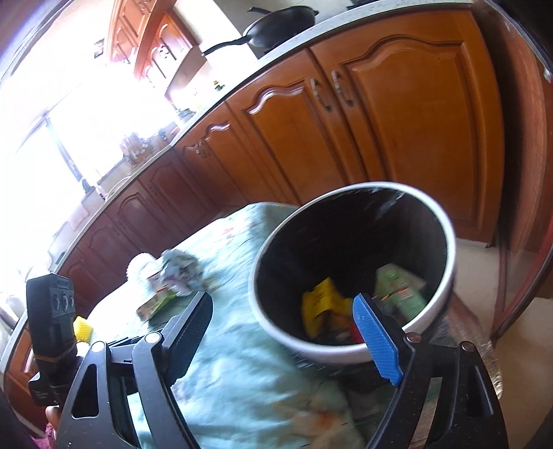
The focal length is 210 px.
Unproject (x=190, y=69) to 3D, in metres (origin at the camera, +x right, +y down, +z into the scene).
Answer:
(-0.712, -1.308, 1.170)

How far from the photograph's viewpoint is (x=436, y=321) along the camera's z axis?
12.1 centimetres

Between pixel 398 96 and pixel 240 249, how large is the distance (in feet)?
1.66

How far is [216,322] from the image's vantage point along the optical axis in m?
0.22

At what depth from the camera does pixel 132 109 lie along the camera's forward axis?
149.3cm

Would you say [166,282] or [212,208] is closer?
[166,282]

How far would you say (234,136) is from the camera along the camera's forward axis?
2.894 feet

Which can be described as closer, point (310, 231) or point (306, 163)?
point (310, 231)

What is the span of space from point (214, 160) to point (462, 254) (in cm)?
130.6

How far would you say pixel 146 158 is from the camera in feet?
5.02

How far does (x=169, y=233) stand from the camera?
1.50 m

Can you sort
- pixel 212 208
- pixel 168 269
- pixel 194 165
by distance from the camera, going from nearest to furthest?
1. pixel 168 269
2. pixel 194 165
3. pixel 212 208

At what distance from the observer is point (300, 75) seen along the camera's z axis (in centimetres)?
48.1

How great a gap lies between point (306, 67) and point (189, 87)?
5.559 ft

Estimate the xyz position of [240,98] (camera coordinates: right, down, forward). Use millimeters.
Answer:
(-154, -525, 674)

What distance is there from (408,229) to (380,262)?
84mm

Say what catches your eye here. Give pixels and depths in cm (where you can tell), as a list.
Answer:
- black pan (280, 26)
- yellow wrapper (321, 304): 22.7 cm
- white-rimmed trash bin (346, 349): 11.9 cm
- green carton (397, 289): 21.8 cm

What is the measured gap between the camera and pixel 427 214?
0.573 feet
